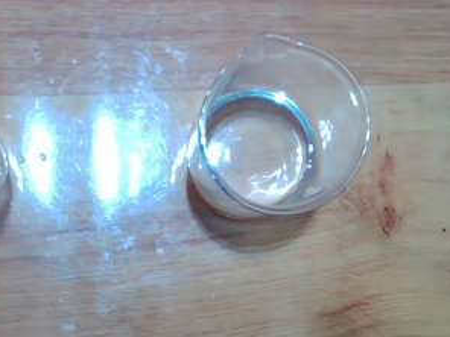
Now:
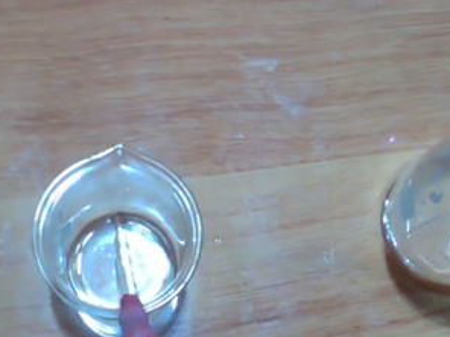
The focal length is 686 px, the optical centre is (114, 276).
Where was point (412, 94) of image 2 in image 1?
[233, 37]
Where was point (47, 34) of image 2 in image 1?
out of view
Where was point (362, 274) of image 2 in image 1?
[166, 197]
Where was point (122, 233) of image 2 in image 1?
out of view
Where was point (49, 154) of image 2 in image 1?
out of view
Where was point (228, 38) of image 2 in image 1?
out of view
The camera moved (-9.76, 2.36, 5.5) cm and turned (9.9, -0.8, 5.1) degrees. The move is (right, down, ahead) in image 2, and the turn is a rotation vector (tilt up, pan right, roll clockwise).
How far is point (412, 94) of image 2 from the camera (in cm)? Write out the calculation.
Match in image 1: (233, 37)
Lens distortion: small
Without the rotation = (233, 37) rotated by (-9.9, 0.8, -5.1) degrees = (222, 154)
Parallax in x = 222 − 412 = -190 px
Pixels from centre = 222 − 114 = 108 px
Depth = (focal length × move right − pixels from centre × move ahead) ÷ parallax = (686 × (-9.76) − 108 × 5.5) ÷ (-190) = (-6695.36 − 594) ÷ (-190) = -7289.36 ÷ (-190) = 38.4 cm
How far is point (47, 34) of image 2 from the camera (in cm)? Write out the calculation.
Match in image 1: out of view, so can't triangulate
Depth ≈ 39.5 cm
